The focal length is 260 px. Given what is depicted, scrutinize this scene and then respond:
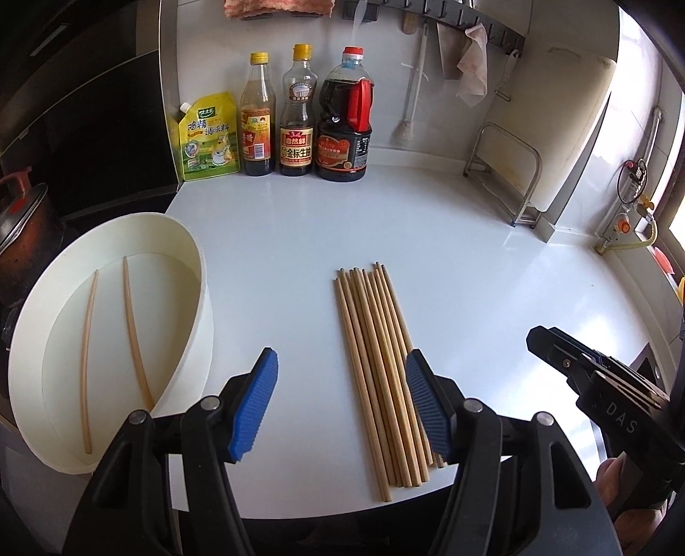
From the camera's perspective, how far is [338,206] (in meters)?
0.407

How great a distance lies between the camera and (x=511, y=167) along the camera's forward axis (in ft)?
1.383

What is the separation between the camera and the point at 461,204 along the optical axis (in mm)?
469

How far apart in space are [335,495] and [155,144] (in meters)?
0.576

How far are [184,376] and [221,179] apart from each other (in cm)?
42.8

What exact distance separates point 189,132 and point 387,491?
0.622 meters

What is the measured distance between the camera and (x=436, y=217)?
0.419m

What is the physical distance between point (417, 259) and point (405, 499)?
11.23 inches

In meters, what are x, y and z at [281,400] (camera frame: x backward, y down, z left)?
(-0.209, 0.099, 0.052)

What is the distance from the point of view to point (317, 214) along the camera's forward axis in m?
0.389

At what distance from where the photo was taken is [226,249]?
32.1cm

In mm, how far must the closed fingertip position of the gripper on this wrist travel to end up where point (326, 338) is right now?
125

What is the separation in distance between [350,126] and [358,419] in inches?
16.93

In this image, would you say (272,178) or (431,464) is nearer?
(431,464)

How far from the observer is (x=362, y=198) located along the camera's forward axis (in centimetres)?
43.1

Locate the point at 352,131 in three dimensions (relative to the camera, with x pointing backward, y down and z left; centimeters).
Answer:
(-39.3, -26.5, -1.8)

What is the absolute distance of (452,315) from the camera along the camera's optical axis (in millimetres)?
288

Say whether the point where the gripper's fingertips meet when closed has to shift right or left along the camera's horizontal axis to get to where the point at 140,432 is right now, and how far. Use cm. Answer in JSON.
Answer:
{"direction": "left", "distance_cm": 6.1}

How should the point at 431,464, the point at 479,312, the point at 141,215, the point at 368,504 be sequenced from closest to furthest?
1. the point at 368,504
2. the point at 431,464
3. the point at 141,215
4. the point at 479,312

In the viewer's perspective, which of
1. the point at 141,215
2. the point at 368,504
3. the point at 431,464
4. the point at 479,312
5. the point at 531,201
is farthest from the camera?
the point at 531,201

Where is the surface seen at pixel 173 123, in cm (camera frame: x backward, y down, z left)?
(-34.5, -30.7, 31.7)

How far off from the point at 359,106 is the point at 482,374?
1.394 feet

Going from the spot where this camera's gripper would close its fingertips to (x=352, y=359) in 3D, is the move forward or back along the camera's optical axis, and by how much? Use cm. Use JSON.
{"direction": "forward", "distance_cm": 11.0}

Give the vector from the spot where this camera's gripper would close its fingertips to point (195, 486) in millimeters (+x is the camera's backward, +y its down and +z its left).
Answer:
(90, 12, 34)

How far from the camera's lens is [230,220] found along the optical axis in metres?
0.361

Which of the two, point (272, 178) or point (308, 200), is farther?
point (272, 178)

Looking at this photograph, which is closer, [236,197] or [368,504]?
[368,504]
